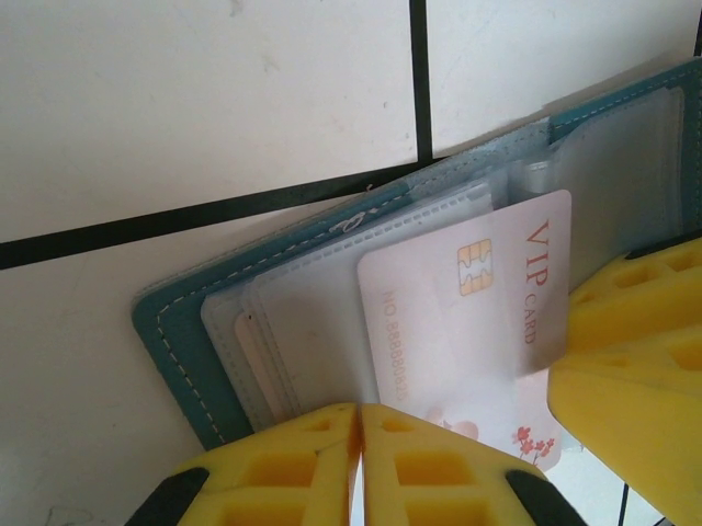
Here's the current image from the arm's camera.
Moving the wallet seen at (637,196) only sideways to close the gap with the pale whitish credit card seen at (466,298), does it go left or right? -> Left
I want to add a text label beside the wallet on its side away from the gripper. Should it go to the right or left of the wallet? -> Right
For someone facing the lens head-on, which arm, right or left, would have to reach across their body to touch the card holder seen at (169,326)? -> Left
